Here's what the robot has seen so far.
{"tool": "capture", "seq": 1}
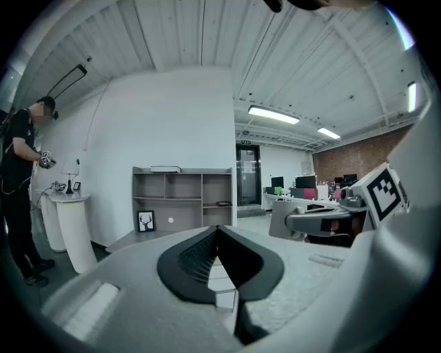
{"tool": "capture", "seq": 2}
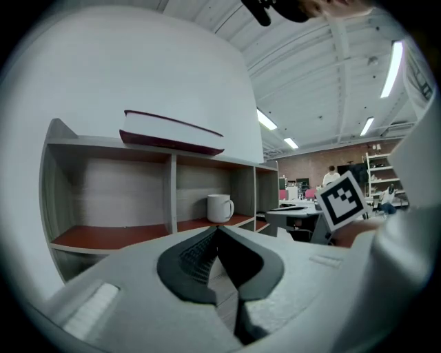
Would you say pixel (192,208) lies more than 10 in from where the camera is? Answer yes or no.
Yes

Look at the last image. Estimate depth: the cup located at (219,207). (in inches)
About 13.1 in

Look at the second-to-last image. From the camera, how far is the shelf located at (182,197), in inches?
About 33.0 in

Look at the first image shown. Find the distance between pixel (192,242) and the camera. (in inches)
About 2.9 in

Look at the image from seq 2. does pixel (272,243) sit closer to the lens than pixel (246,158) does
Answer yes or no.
Yes

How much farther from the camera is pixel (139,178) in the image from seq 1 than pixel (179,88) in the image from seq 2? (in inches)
18.4 in

